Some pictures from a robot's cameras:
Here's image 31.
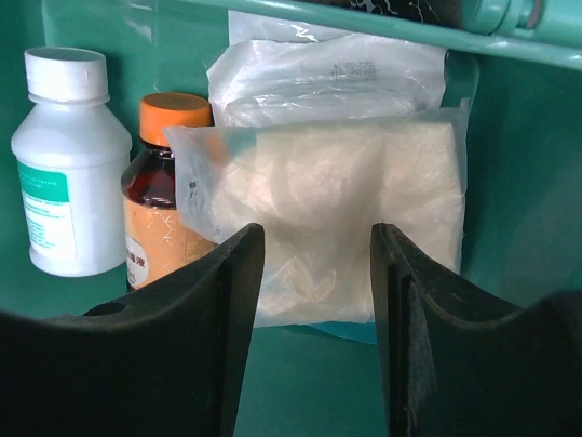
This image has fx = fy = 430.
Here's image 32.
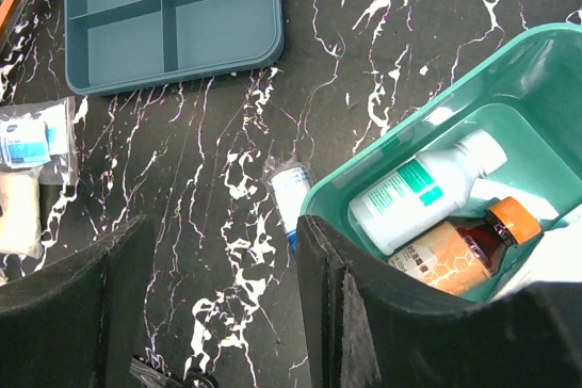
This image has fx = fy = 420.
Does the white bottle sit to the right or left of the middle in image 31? Left.
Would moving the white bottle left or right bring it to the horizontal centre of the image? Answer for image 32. Left.
